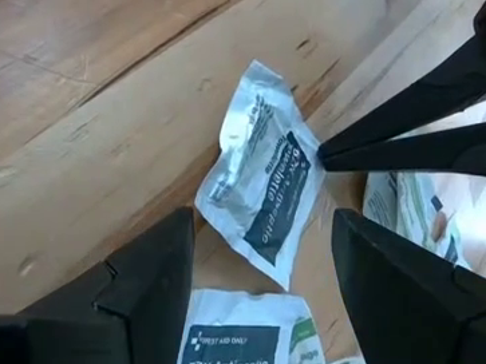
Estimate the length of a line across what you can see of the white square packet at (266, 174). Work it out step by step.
Real size ≈ 4.9 cm
Edge pixels: (238, 252), (294, 99)
Size in the image = sqrt((294 - 238)^2 + (252 - 99)^2) = 163 px
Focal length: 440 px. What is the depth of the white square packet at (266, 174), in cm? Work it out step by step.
Distance = focal length * real size / size in the image = 440 * 4.9 / 163 = 13.2 cm
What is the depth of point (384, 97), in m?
0.17
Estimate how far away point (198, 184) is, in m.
0.11
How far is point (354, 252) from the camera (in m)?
0.09
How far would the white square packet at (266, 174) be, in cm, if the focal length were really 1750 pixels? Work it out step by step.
Distance = focal length * real size / size in the image = 1750 * 4.9 / 163 = 52.6 cm
